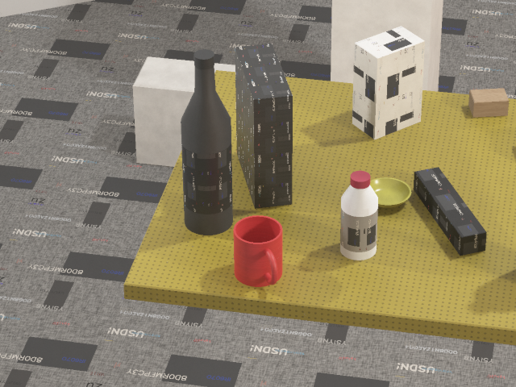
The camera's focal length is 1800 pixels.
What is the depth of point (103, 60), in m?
5.068
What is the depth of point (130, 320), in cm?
410.0
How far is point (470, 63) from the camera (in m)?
5.039
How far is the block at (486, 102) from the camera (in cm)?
301.5
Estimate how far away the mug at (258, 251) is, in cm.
271.3
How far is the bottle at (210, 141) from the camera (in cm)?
271.8
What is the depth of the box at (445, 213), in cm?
280.6
